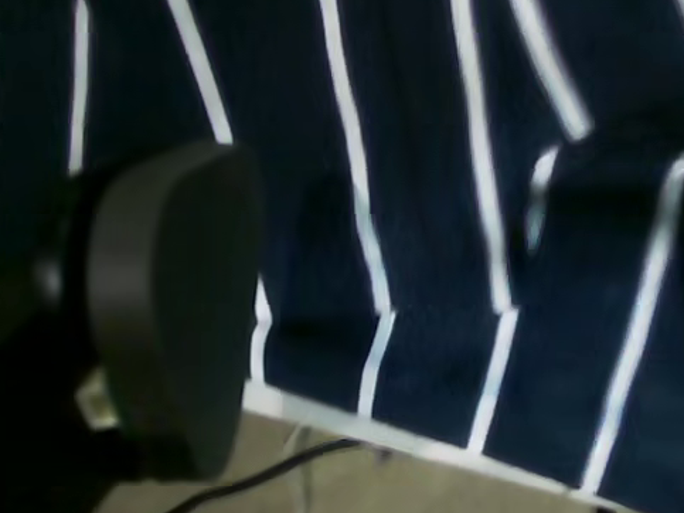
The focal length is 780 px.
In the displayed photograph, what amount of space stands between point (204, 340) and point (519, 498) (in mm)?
1037

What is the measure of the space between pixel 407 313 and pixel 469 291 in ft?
0.053

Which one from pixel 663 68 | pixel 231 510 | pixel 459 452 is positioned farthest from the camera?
pixel 231 510

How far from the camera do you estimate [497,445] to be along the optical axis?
0.176m

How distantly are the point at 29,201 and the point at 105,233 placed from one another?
12.5 centimetres

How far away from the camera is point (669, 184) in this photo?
0.141 meters

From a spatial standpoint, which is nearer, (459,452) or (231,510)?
(459,452)

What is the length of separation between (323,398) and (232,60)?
0.272 feet

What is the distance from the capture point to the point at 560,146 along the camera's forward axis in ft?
0.485

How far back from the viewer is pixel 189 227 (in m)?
0.086

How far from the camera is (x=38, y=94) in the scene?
0.612 ft

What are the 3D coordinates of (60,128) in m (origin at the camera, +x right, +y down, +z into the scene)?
(-0.062, -0.029, 0.187)

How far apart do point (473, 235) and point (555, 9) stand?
1.89 inches

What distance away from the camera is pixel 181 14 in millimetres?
167

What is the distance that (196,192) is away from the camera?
8.7cm

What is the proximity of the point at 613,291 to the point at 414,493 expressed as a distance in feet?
3.312

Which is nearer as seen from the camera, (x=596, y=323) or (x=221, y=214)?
(x=221, y=214)

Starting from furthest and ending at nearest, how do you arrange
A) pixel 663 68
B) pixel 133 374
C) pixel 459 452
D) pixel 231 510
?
pixel 231 510, pixel 459 452, pixel 663 68, pixel 133 374

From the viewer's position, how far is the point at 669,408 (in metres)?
0.159

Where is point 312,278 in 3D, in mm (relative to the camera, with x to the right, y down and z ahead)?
(-6, 5, 177)

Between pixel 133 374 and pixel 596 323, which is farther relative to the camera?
pixel 596 323

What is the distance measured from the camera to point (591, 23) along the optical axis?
0.447 feet

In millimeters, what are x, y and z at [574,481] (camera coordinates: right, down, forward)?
(54, 52, 172)
